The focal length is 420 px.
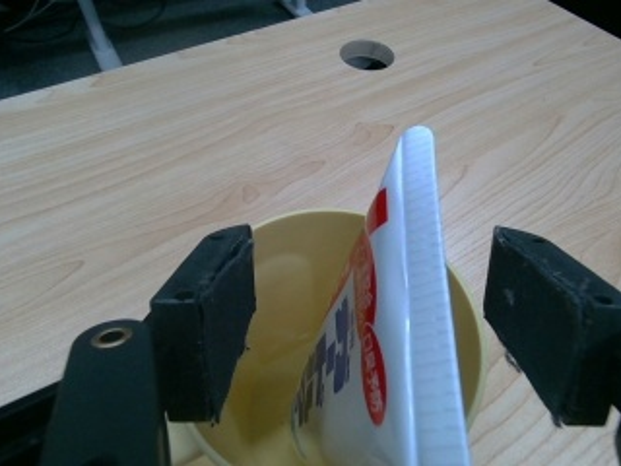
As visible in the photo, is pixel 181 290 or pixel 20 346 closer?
pixel 181 290

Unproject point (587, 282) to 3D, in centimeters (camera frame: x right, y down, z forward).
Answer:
(4.9, 0.9, 7.2)

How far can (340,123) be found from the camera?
1.053ft

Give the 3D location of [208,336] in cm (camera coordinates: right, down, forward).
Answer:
(-1.7, 1.8, 7.3)

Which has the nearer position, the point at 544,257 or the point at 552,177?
the point at 544,257

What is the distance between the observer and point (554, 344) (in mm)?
73

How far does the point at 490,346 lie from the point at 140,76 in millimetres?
324

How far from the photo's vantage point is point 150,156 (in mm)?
295

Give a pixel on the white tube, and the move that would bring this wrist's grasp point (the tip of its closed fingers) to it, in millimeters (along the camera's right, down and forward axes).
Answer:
(408, 321), offset (-1, 5, -55)

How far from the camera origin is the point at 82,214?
264 mm

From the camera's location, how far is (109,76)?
0.34m

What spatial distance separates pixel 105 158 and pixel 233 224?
4.21 inches

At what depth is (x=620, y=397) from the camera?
0.07 metres

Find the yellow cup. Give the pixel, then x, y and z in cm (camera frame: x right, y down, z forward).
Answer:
[307,253], at (-0.1, 0.8, 15.7)

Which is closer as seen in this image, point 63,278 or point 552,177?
point 63,278

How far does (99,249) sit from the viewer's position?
9.83 inches

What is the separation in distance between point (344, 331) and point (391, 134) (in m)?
0.26

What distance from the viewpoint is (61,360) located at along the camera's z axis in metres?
0.21

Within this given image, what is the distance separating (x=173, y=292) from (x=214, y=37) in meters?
1.68
